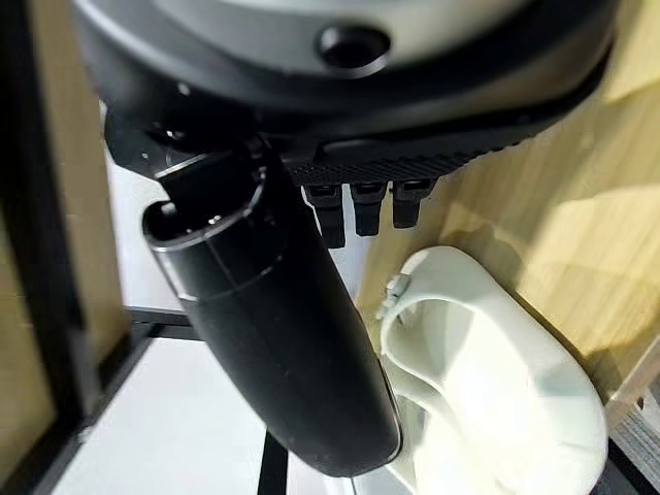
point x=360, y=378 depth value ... 0.078m
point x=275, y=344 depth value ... 0.065m
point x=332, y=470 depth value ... 0.087m
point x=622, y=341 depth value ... 0.157m
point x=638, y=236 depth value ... 0.156m
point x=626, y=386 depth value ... 0.154m
